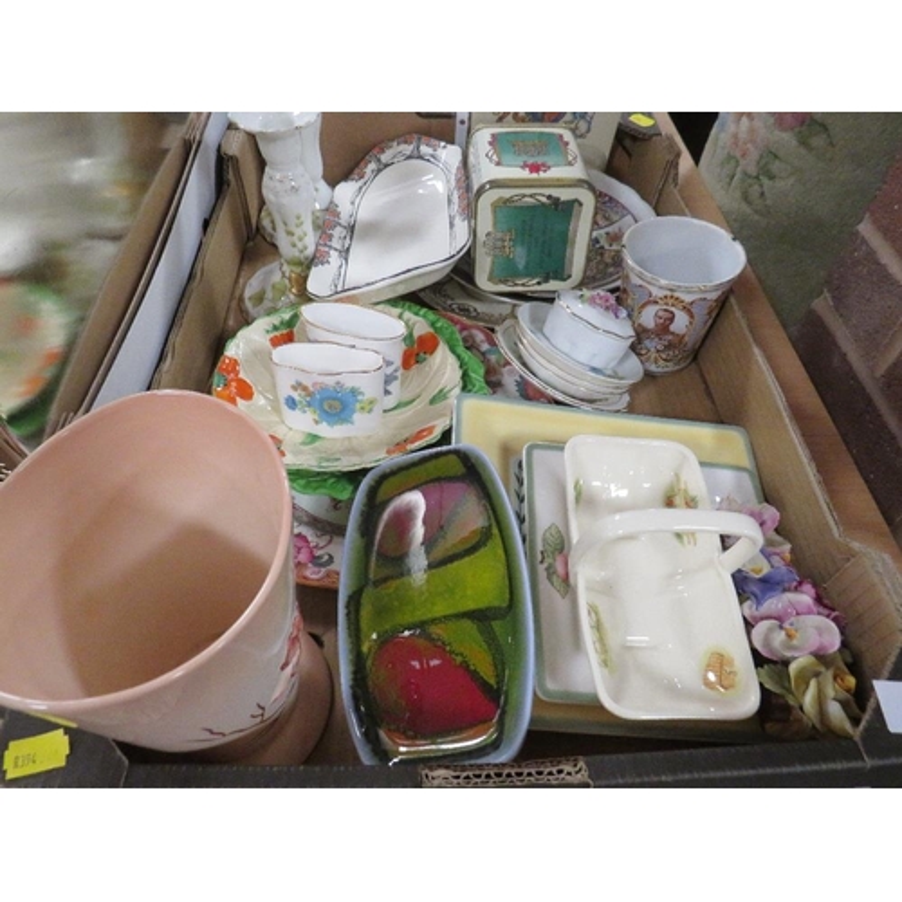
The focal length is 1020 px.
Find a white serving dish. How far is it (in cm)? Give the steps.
Location: (659, 583)
Edges: (616, 439), (695, 717)
Span in the image = sqrt((695 - 616)**2 + (717 - 439)**2) = 289 px
True span ~ 16.4 cm
Depth = focal length * true span / span in the image = 1020 * 16.4 / 289 = 57.9 cm
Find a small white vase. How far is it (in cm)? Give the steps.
Location: (287, 202)
Edges: (284, 305), (289, 112)
Span in the image = sqrt((289 - 284)**2 + (305 - 112)**2) = 193 px
True span ~ 13.8 cm
Depth = focal length * true span / span in the image = 1020 * 13.8 / 193 = 72.9 cm
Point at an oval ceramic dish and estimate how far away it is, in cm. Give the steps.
Location: (435, 612)
Edges: (432, 450), (439, 760)
Span in the image = sqrt((439 - 432)**2 + (760 - 450)**2) = 310 px
True span ~ 16.7 cm
Depth = focal length * true span / span in the image = 1020 * 16.7 / 310 = 54.9 cm
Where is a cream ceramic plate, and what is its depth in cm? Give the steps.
Location: (563, 426)
Edges: (560, 408), (671, 736)
Span in the image = sqrt((671 - 560)**2 + (736 - 408)**2) = 346 px
True span ~ 22.5 cm
Depth = focal length * true span / span in the image = 1020 * 22.5 / 346 = 66.3 cm
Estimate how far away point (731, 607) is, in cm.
57.0
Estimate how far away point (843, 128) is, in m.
0.82
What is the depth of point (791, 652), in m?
0.56
